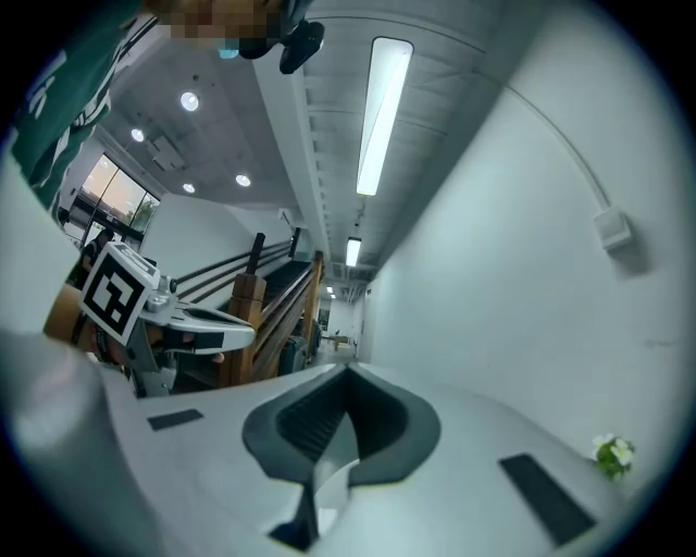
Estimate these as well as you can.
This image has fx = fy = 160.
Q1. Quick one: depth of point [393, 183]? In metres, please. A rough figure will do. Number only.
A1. 1.61

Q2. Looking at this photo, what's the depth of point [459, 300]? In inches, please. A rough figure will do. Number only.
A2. 32

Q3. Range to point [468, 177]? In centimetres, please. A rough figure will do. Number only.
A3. 76

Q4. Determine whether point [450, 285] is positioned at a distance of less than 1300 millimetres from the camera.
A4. Yes

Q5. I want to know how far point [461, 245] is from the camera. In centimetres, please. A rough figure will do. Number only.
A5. 84

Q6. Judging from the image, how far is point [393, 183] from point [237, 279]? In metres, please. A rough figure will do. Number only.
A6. 1.73

